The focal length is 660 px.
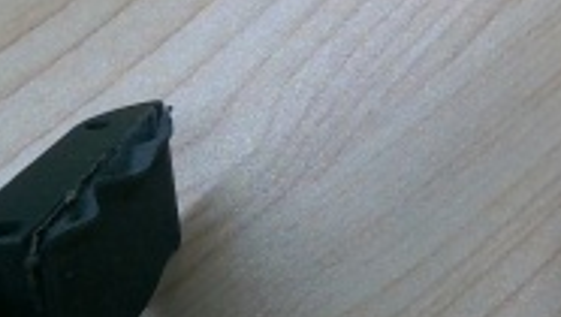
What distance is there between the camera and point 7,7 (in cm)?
13.0

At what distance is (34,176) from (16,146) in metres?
0.042

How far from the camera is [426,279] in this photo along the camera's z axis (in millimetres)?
98

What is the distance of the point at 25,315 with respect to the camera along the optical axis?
0.068 metres

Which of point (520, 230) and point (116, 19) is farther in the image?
point (116, 19)

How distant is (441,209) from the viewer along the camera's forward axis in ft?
0.337

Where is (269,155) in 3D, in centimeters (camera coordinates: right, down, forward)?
(-0.1, -0.1, 11.1)

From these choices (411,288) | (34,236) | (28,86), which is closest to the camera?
(34,236)

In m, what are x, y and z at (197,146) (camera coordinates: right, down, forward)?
(-0.013, -0.002, 0.113)

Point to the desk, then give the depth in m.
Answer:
[390,25], 0.118 m

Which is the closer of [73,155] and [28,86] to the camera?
[73,155]

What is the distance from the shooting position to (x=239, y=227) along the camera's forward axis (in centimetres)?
10.6

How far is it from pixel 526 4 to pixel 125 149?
7.7 centimetres

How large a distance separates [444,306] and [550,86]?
0.043 metres

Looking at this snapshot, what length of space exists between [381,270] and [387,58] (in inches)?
1.50

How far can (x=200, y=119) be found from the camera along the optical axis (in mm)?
115

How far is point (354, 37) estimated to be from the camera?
4.63 inches

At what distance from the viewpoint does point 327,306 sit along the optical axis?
0.099m
